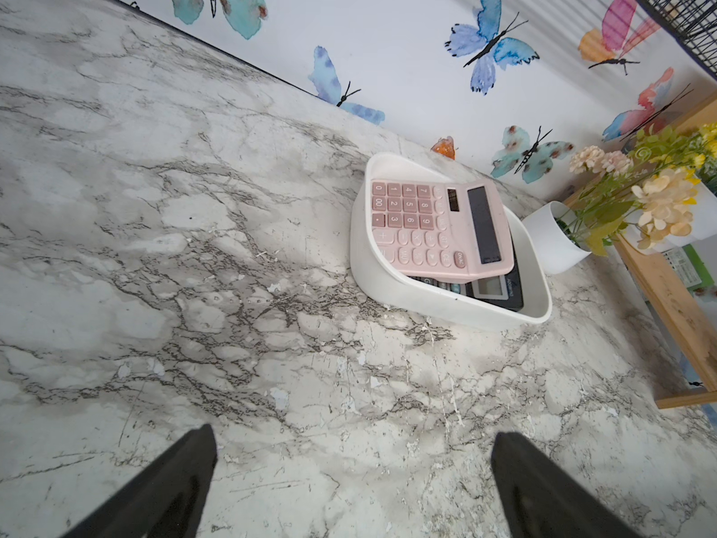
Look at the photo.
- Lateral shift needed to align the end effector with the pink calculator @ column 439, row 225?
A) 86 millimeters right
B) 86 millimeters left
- A)
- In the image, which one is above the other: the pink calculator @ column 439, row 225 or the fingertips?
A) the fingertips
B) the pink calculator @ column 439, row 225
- B)
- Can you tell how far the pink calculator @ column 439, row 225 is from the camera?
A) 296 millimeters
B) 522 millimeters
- A)
